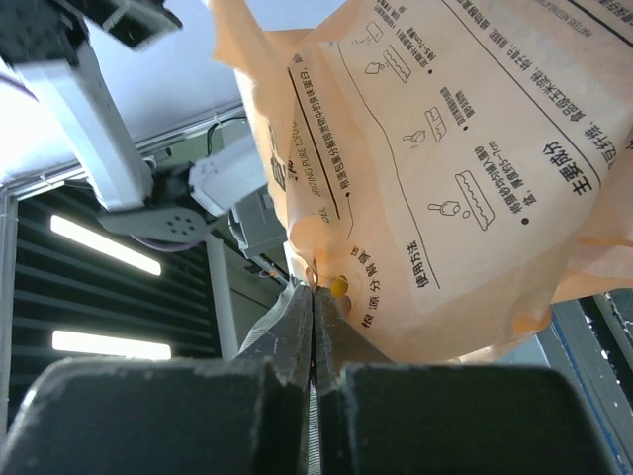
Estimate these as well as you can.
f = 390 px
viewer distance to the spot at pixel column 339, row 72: 18 centimetres
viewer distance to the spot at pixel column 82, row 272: 255 centimetres
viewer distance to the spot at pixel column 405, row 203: 15 centimetres
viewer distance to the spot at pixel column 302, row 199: 15 centimetres
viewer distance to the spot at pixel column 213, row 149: 87 centimetres
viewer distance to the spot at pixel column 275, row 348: 8 centimetres
